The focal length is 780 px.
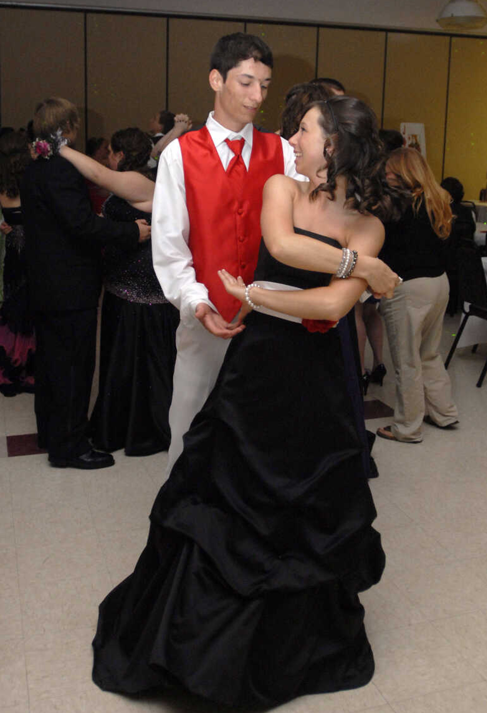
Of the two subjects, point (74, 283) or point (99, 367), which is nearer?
point (74, 283)

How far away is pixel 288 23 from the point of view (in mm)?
9498

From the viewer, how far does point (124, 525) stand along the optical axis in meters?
2.99

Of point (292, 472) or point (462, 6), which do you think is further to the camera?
point (462, 6)

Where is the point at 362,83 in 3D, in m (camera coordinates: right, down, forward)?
(1.55, -3.56, 10.13)

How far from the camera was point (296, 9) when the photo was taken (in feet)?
30.2

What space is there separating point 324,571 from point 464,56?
10118 millimetres

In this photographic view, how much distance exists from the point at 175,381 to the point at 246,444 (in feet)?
1.77

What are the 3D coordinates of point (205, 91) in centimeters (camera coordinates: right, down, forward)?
(-46, -323, 948)

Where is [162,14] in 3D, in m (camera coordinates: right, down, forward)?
(-0.94, -3.97, 9.01)

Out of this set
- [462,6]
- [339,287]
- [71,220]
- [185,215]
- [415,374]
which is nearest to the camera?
[339,287]

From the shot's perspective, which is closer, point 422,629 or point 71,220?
point 422,629

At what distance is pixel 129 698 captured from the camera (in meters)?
2.05

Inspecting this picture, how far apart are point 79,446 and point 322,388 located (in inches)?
73.8

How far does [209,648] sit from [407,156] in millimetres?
2601

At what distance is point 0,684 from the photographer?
2.09 m

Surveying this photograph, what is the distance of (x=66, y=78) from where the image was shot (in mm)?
9015

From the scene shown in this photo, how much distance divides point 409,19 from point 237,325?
8.97 m

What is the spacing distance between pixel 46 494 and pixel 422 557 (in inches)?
61.1

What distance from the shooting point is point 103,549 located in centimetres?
281

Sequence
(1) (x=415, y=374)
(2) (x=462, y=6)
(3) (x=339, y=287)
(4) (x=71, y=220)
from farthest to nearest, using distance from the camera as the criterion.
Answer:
(2) (x=462, y=6), (1) (x=415, y=374), (4) (x=71, y=220), (3) (x=339, y=287)

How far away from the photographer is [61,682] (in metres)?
2.10

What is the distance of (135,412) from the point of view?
3.71 metres
